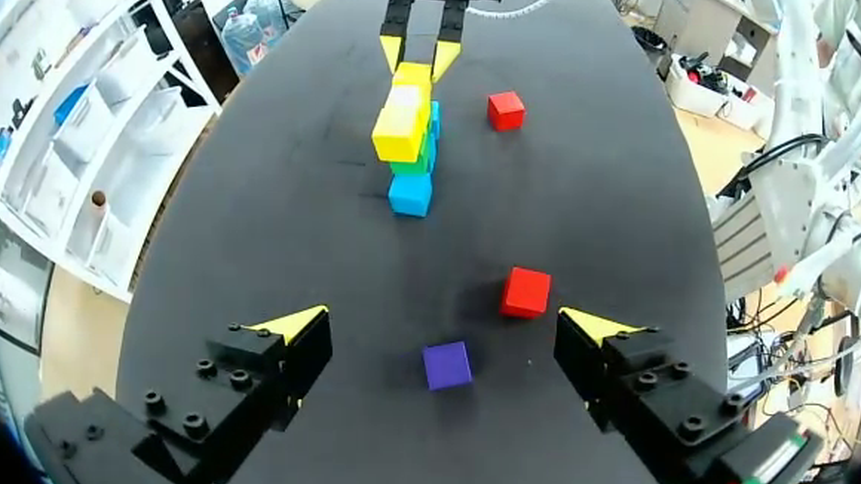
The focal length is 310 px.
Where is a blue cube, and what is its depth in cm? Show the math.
Position in the image: (408, 195)
Edges: (388, 195), (431, 195)
Span in pixels = 431 − 388 = 43 px
Physical span ≈ 3.7 cm
Distance = focal length × physical span / span in pixels = 310 × 3.7 / 43 = 26.7 cm
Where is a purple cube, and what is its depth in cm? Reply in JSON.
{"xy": [446, 361], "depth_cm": 19.2}
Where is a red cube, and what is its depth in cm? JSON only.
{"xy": [527, 287], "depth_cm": 21.8}
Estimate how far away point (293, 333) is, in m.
0.078
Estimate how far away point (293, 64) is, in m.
0.436
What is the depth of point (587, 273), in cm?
25.0
